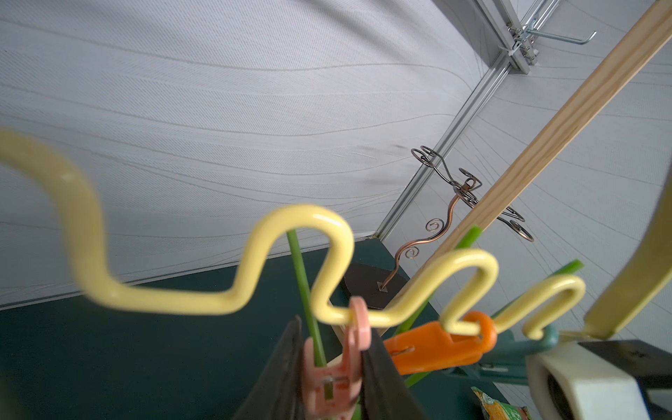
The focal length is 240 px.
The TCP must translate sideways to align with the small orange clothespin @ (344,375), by 4 millimeters right.
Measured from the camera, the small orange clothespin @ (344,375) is 81 millimeters away.
